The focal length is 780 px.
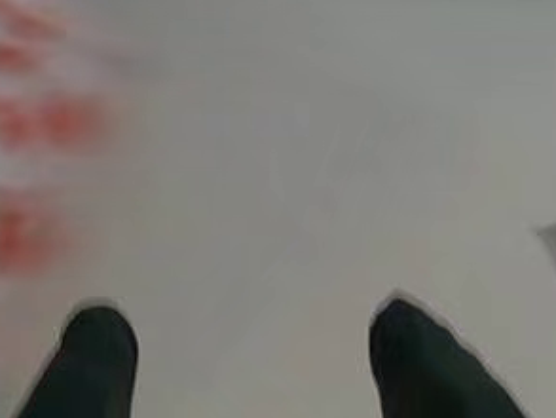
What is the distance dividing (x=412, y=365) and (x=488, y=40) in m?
0.88

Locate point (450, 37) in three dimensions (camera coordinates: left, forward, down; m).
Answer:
(-0.199, 0.922, -0.201)

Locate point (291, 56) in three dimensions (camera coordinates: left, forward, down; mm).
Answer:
(-13, 876, -173)

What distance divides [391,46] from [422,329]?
833 mm

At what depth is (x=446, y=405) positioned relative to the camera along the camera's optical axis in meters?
0.08

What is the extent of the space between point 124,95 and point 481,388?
783 mm

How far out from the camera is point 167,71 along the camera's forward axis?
33.72 inches

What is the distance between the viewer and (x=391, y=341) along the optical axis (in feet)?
0.33

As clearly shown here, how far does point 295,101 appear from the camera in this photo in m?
0.82

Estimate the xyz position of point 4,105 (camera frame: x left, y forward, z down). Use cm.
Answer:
(21.4, 58.1, -8.1)

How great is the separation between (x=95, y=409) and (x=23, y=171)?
53.3 centimetres

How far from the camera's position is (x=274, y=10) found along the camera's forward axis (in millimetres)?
951

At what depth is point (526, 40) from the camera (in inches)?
36.36

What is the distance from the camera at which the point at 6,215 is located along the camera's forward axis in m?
0.54

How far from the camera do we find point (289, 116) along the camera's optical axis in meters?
0.80

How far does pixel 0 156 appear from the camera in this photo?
0.55 meters
